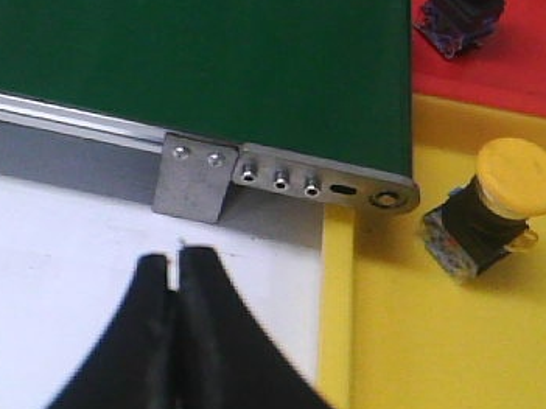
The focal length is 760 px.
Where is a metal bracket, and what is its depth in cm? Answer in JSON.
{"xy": [198, 167], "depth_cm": 34.6}
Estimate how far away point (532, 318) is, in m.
0.372
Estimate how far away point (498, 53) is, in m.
0.472
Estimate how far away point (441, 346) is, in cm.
35.9
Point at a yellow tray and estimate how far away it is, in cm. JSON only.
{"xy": [515, 380], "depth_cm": 35.3}
